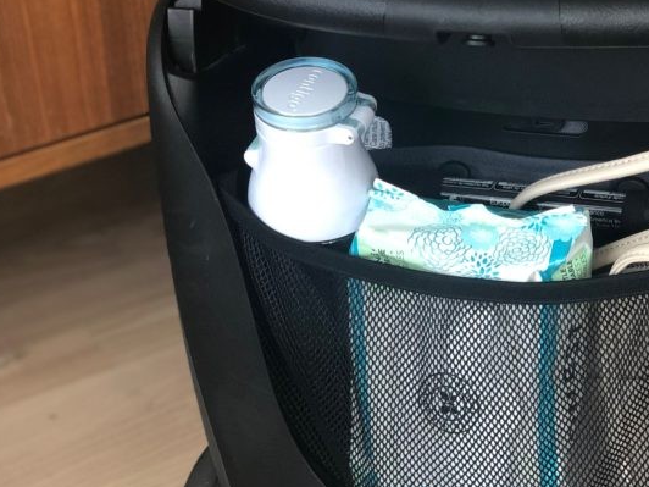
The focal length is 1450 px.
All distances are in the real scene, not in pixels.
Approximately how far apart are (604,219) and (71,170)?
843 millimetres

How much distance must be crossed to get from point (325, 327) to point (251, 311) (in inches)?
1.6

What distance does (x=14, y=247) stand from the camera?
143 cm

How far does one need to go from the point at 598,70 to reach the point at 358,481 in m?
0.27

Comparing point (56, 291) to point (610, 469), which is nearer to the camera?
point (610, 469)

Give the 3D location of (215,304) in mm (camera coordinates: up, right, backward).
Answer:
(-34, -60, -807)

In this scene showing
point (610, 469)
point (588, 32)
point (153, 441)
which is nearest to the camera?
point (588, 32)

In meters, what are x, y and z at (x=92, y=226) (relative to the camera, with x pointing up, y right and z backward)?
(0.02, -0.23, -1.44)

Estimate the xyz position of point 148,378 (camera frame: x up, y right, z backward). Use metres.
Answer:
(-0.12, -0.15, -1.25)

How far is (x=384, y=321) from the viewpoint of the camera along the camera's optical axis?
2.49 feet

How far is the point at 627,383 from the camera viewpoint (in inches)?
28.9

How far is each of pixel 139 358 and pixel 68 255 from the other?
0.18 m

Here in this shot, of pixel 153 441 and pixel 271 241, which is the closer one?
pixel 271 241

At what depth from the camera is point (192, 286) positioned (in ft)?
2.66

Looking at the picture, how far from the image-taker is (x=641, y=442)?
76 cm

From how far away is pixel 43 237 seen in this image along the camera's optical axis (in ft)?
4.71

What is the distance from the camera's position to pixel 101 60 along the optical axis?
46.9 inches

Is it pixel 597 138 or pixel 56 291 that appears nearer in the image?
pixel 597 138

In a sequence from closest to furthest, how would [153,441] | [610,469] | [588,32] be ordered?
[588,32] < [610,469] < [153,441]

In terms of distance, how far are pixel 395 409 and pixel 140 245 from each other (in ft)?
2.16

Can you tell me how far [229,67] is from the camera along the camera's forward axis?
0.84 meters

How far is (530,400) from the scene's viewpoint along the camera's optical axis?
0.75 m

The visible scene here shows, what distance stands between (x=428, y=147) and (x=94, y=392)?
1.70 feet
